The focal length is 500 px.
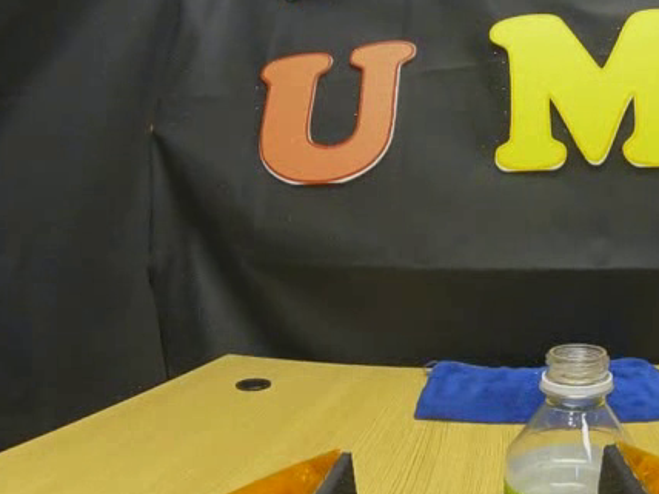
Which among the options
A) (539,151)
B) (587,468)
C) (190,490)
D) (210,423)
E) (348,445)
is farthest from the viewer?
(539,151)

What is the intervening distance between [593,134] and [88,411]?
3.226 feet

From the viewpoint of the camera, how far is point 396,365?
2.440 ft

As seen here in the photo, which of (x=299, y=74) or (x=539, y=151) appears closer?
(x=539, y=151)

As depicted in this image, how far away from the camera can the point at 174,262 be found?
896 mm

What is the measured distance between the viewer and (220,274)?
87.9 cm

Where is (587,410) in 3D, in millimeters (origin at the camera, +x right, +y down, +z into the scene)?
(93, 72, 155)

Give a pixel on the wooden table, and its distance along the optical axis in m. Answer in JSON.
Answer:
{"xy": [168, 463], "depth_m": 0.424}

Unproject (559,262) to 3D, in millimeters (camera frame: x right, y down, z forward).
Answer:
(316, 24, 618)

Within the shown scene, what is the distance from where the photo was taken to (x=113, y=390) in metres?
0.798

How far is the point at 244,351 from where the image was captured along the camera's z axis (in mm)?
867

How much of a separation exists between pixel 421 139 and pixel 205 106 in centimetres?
43.5

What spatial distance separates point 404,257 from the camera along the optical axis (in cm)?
71.6

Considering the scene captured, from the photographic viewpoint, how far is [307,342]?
31.58 inches

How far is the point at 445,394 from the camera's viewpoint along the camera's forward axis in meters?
0.562

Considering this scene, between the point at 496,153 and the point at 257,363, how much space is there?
523 mm

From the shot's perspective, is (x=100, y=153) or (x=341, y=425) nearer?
(x=341, y=425)

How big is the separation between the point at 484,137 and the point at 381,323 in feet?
1.182
